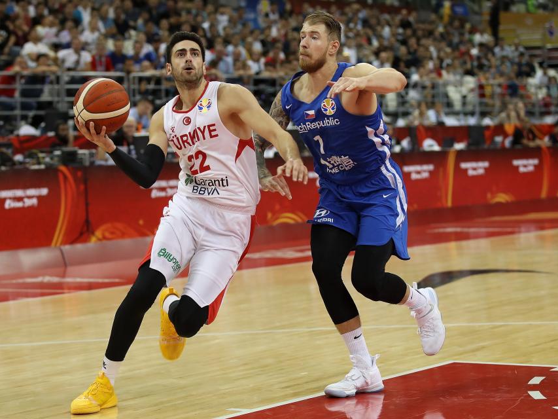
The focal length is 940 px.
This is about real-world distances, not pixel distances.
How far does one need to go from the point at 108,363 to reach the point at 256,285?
5429 millimetres

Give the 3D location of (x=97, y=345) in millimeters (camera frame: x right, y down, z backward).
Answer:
(-1473, 1100, -7587)

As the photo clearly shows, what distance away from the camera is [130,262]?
13030mm

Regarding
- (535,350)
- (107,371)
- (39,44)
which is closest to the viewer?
(107,371)

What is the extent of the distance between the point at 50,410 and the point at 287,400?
139 cm

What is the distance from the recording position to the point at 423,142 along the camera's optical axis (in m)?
18.8

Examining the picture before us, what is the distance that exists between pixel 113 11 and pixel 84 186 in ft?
25.4

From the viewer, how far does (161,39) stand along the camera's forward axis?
61.8 feet

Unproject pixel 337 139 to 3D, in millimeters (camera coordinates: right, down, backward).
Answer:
(360, -426, -5718)

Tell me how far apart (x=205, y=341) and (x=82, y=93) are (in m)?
2.87

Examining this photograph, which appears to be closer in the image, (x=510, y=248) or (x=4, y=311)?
(x=4, y=311)

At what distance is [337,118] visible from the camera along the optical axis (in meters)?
5.67

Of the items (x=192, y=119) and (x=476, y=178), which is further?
(x=476, y=178)

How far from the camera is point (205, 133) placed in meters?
5.67

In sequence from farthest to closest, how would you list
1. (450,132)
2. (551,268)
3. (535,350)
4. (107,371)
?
1. (450,132)
2. (551,268)
3. (535,350)
4. (107,371)

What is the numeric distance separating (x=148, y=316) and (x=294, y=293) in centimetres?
179

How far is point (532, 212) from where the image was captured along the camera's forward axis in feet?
61.2

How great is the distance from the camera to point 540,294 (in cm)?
935

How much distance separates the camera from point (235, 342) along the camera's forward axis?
24.7 ft

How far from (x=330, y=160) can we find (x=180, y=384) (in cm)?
176

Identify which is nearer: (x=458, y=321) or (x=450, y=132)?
(x=458, y=321)

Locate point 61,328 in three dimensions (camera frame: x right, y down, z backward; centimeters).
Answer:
(-196, 107, -844)

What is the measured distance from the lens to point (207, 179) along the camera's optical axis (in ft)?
18.8
